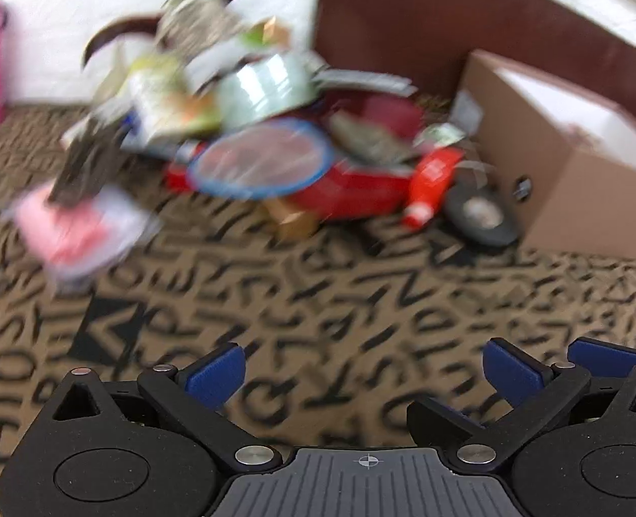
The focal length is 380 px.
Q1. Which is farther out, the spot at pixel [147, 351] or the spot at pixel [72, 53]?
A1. The spot at pixel [72, 53].

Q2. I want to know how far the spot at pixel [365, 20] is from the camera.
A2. 16.3 in.

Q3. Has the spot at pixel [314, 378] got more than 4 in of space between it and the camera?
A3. Yep.

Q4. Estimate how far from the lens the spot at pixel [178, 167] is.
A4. 12.4 in.

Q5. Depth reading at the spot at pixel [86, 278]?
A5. 9.3 in.

